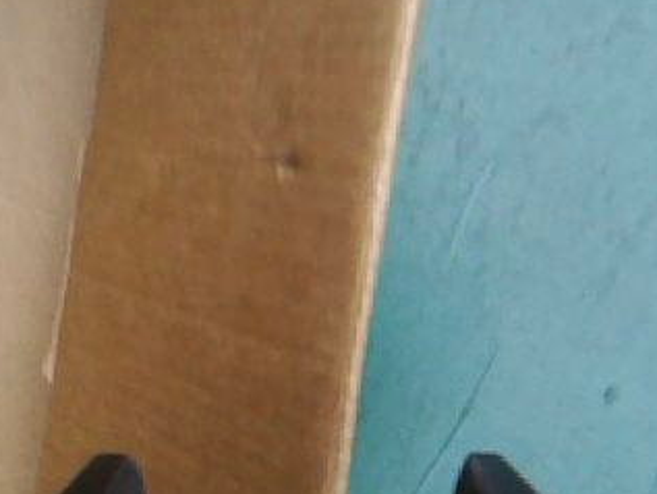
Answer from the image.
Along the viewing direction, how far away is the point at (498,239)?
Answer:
26.6 cm
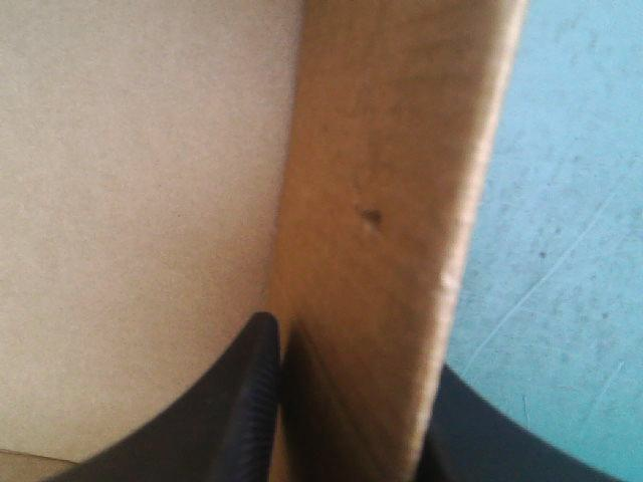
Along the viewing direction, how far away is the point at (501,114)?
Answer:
16.2 cm
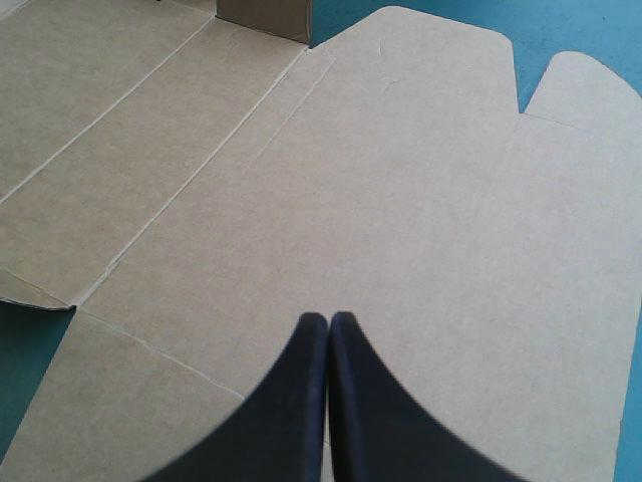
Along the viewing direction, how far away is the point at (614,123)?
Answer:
37.5 cm
